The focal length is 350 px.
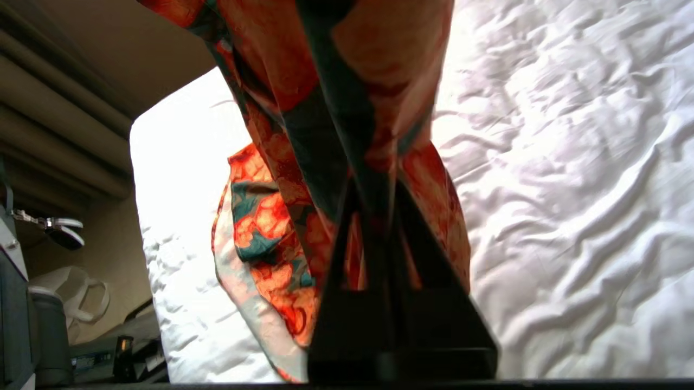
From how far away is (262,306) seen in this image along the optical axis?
20.88 inches

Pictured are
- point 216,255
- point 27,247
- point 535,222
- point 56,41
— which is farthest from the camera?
point 27,247

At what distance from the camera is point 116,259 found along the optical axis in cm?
144.9

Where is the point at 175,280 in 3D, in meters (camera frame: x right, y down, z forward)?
(-0.298, 0.143, 0.603)

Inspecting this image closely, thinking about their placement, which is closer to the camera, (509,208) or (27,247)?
(509,208)

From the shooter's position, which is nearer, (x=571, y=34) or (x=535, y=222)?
(x=535, y=222)

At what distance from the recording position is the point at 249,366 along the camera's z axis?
1.632 ft

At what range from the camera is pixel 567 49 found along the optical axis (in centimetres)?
59.8

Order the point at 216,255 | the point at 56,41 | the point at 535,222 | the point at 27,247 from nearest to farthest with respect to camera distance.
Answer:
the point at 535,222
the point at 216,255
the point at 56,41
the point at 27,247

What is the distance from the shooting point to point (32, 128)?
4.003 ft

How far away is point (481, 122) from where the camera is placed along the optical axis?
22.75 inches

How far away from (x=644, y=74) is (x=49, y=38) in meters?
1.607

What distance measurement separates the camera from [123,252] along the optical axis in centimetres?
146.1

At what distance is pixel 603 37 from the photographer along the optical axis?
58.9cm

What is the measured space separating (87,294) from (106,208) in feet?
1.310

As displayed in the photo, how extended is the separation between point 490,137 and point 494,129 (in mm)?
18

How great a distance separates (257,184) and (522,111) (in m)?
0.468

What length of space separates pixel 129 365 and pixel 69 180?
93.2 cm

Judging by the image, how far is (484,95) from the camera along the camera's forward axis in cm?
59.9

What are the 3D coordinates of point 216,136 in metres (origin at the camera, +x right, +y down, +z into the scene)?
(-0.271, -0.127, 0.723)

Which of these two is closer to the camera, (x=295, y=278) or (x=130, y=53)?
(x=295, y=278)

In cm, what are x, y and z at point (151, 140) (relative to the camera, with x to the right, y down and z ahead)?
(-44.3, -13.0, 78.6)

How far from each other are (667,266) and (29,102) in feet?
5.490
